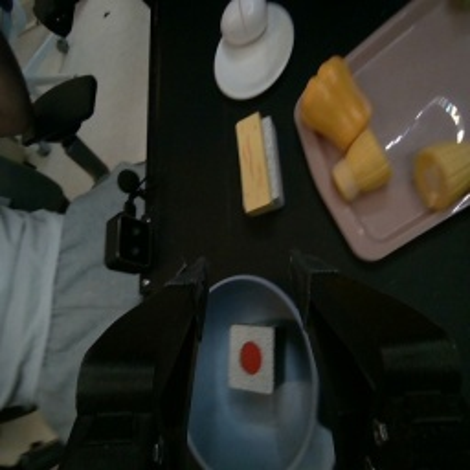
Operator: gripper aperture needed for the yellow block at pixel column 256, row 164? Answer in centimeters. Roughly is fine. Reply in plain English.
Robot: The estimated width of the yellow block at pixel column 256, row 164 is 4 cm.
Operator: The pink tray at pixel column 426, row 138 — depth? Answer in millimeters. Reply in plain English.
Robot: From the lens, the pink tray at pixel column 426, row 138 is about 251 mm away.
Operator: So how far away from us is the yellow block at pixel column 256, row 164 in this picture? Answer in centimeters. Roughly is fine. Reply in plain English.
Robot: From the lens, the yellow block at pixel column 256, row 164 is about 29 cm away.
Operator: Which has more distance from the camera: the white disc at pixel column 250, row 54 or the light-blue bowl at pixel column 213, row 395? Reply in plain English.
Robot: Ranking the light-blue bowl at pixel column 213, row 395 and the white disc at pixel column 250, row 54 by depth, the farther comes out as the white disc.
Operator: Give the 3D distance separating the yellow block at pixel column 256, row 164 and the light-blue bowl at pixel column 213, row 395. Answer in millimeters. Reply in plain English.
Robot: A string stretched from the yellow block at pixel column 256, row 164 to the light-blue bowl at pixel column 213, row 395 would measure 174 mm.
